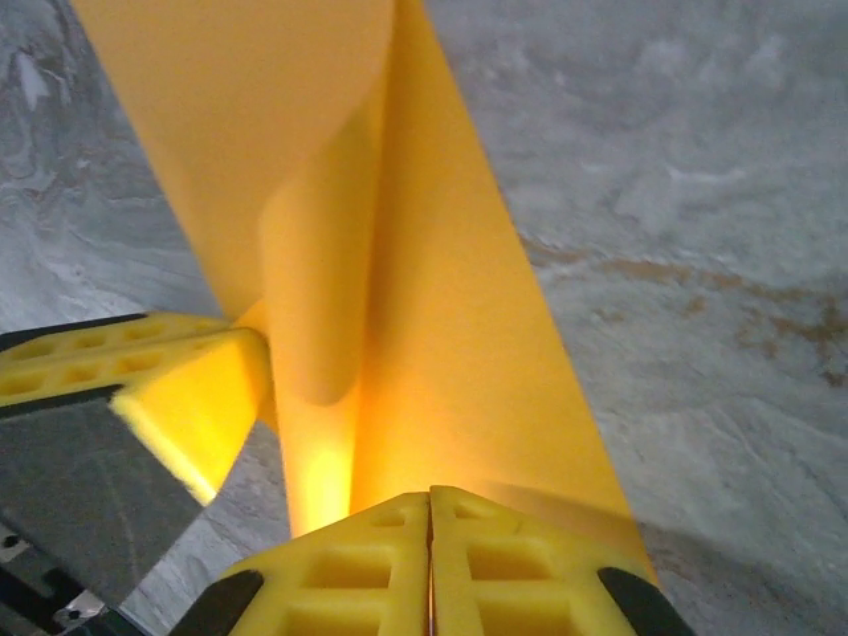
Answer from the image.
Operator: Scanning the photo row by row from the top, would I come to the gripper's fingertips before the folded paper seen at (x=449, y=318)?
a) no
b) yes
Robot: a) no
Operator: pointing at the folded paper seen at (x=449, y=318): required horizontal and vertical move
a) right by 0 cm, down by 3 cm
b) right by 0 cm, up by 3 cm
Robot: b) right by 0 cm, up by 3 cm
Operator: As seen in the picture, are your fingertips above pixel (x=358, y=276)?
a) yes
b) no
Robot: b) no
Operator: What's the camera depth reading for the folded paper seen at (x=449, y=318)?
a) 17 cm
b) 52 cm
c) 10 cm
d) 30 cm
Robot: c) 10 cm
